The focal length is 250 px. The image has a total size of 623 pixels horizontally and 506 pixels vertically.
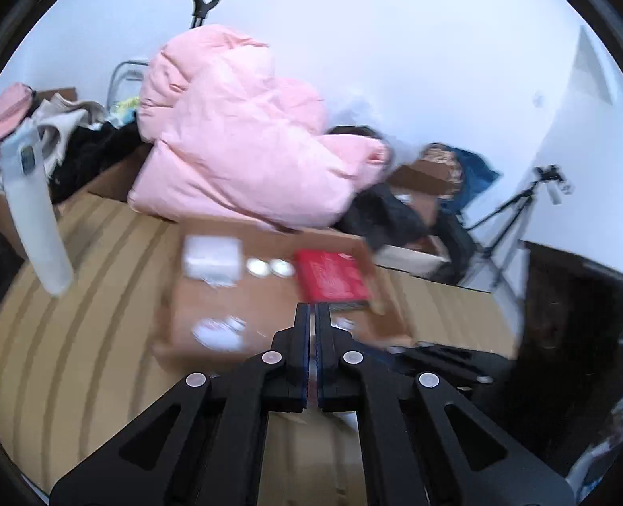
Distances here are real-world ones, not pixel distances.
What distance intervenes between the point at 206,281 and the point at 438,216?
70.4 centimetres

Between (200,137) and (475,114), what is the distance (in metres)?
1.054

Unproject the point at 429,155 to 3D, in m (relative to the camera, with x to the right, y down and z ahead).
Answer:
(0.466, -0.384, 0.836)

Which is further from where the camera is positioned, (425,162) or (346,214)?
(425,162)

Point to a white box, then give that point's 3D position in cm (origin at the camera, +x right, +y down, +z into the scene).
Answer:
(212,257), at (-13.9, 0.7, 32.4)

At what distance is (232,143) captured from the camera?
0.325 metres

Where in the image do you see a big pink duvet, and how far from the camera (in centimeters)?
(242, 140), 32.9 centimeters

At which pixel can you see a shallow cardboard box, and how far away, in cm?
(265,307), 34.1 cm

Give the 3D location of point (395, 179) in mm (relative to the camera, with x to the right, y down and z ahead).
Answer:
(216, -187, 584)

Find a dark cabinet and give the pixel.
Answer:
[572, 331]

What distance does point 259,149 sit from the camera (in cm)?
34.1

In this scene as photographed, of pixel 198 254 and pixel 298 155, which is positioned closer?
pixel 198 254

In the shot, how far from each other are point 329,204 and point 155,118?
0.424m

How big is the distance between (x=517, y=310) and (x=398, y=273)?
1.984 m

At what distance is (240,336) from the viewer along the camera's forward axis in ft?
0.964

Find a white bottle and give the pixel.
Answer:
(35,216)

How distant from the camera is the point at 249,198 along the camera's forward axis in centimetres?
36.5

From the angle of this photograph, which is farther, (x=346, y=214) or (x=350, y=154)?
(x=346, y=214)

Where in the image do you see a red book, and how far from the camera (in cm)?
(331,275), 38.2 cm

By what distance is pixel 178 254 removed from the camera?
30.9 centimetres

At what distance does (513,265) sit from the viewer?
5.603ft

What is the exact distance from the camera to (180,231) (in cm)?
31.1

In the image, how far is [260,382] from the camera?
0.222 ft
